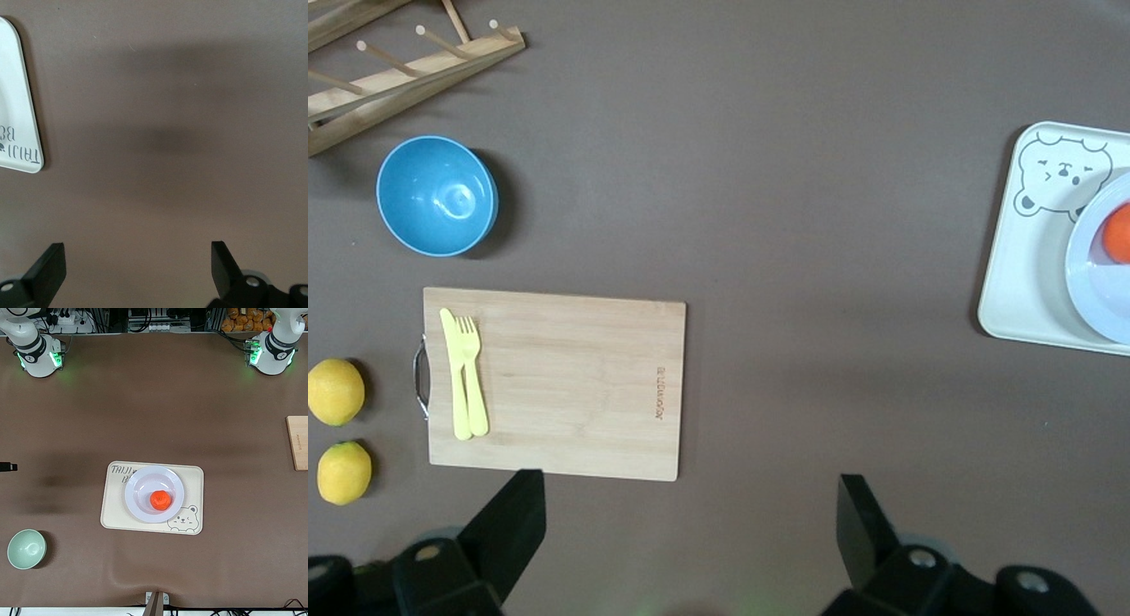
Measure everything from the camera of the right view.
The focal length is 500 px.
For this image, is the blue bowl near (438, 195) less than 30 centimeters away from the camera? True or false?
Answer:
false
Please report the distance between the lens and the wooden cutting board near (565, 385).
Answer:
63.8 centimeters
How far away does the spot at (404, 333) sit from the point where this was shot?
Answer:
64.1 centimeters
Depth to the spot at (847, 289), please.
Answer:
63.1 centimeters
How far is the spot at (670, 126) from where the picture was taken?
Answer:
60.0 centimeters
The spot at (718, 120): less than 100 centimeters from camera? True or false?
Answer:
true
